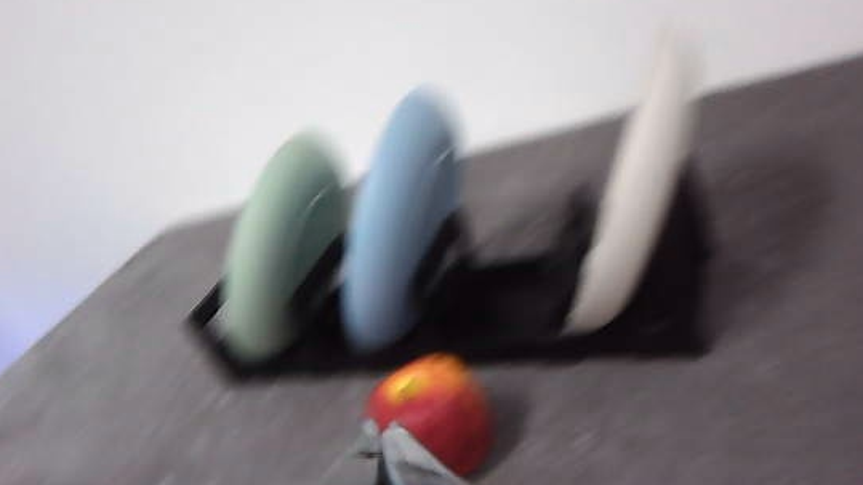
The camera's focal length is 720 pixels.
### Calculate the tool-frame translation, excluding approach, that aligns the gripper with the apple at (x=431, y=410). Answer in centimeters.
2.8 centimetres to the right, then 13.0 centimetres down.

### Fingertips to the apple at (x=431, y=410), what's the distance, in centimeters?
Roughly 27.9 centimetres.

